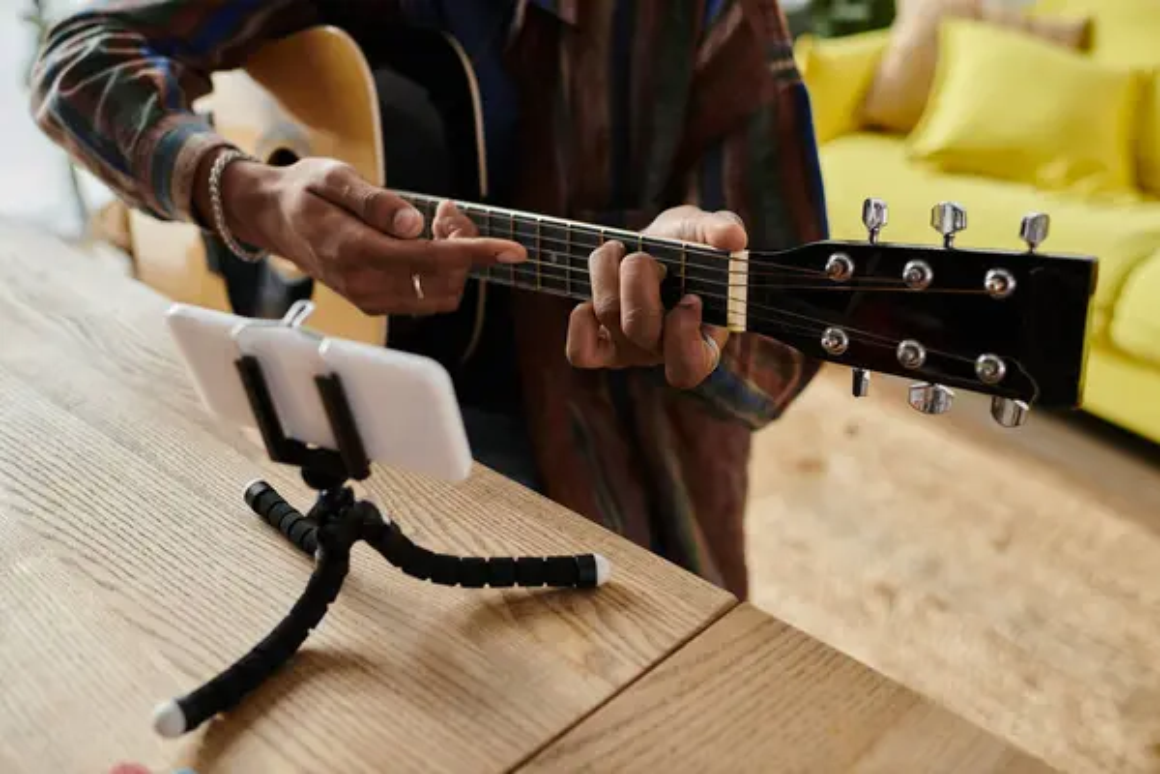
What is the distance between the acoustic guitar seen at column 741, row 291 and the throw pillow seen at column 1029, row 113, measured point to point?
[1] 3.7 ft
[2] 7.2 ft
-> [2]
Say which is nearer to the lens: the acoustic guitar or the throw pillow seen at column 1029, row 113.
[1] the acoustic guitar
[2] the throw pillow
-> [1]
